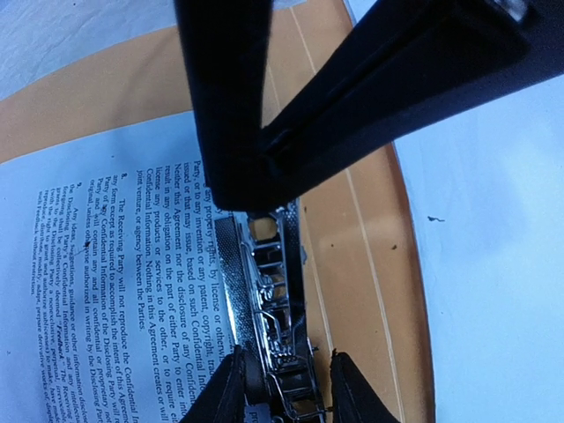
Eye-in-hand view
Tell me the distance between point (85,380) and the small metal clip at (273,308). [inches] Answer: Looks like 3.4 in.
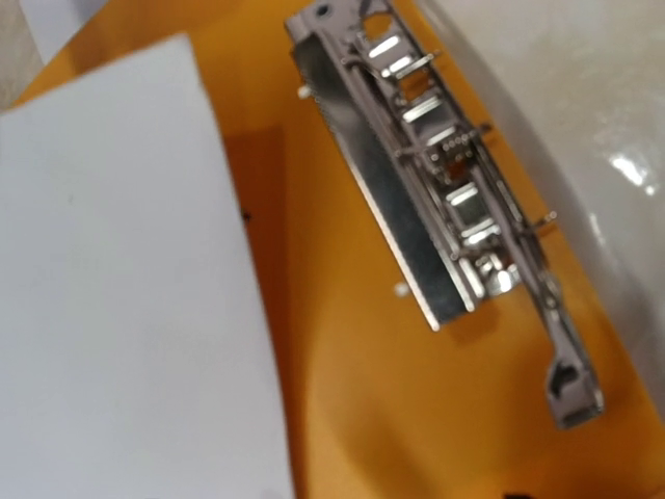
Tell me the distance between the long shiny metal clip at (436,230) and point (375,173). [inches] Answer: Looks like 0.7 in.
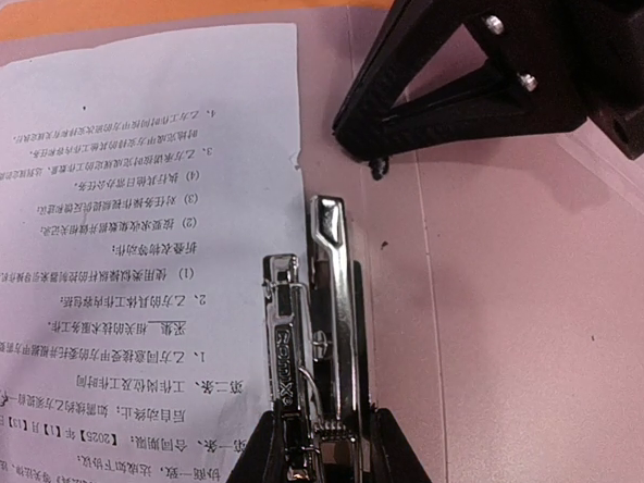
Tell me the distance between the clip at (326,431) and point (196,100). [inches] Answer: Looks like 4.7 in.
